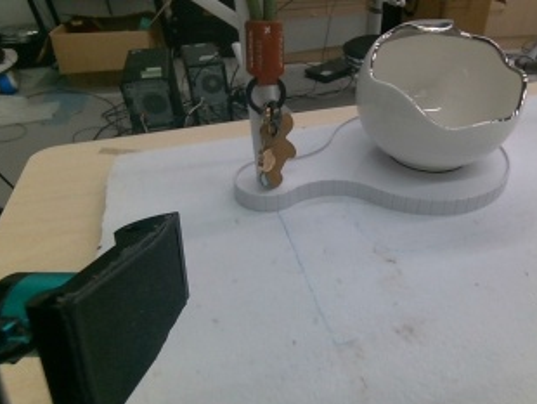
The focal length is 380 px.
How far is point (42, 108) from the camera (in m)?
2.01
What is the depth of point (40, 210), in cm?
32.3
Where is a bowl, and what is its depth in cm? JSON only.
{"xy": [440, 89], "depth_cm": 35.7}
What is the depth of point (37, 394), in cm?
19.8
